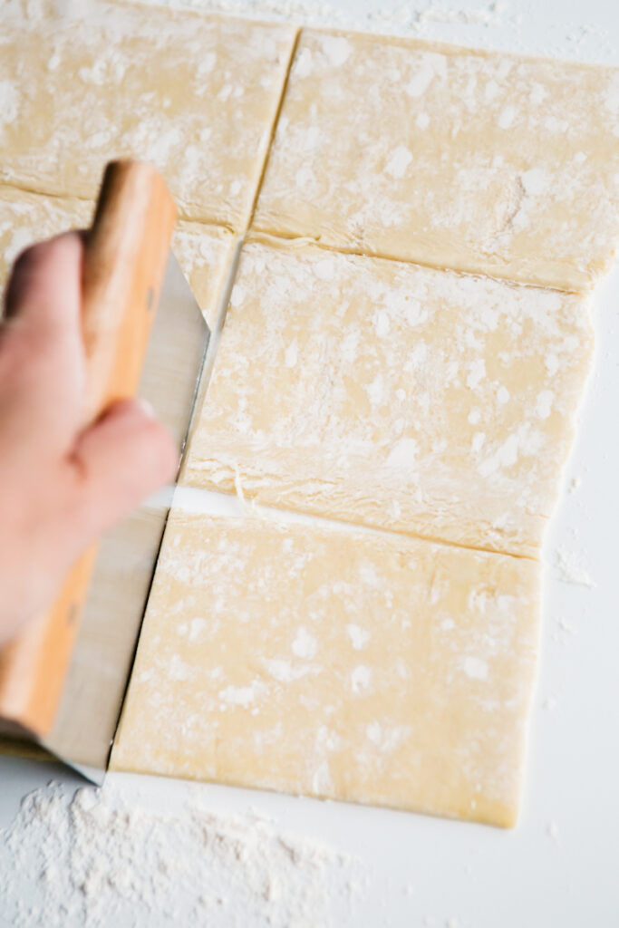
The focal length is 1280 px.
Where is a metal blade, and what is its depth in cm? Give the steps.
Position in the image: (129, 547)
Opposite edges: (77, 767), (173, 258)
Span in pixels = √((173 - 77)² + (767 - 258)²) = 518 px
True span ≈ 14.2 cm
Depth = focal length × true span / span in pixels = 1280 × 14.2 / 518 = 35.1 cm
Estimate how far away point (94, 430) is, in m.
0.275
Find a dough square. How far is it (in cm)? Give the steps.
Position in the image: (337, 665)
Opposite edges: (140, 643), (530, 691)
Span in pixels = √((530 - 140)² + (691 - 643)²) = 393 px
True span ≈ 11.4 cm
Depth = focal length × true span / span in pixels = 1280 × 11.4 / 393 = 37.1 cm
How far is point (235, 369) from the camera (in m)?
0.398
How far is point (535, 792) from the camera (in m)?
0.372
